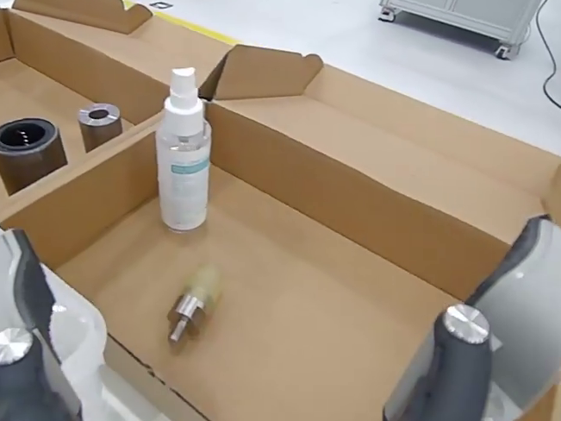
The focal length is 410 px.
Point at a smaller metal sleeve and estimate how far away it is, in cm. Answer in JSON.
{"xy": [100, 125], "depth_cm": 36.4}
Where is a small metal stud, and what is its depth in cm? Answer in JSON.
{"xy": [191, 307], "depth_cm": 27.8}
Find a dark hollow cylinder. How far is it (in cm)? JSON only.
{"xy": [28, 153], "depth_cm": 30.6}
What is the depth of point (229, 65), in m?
0.39
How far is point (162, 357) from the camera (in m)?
0.27
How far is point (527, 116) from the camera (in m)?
2.00
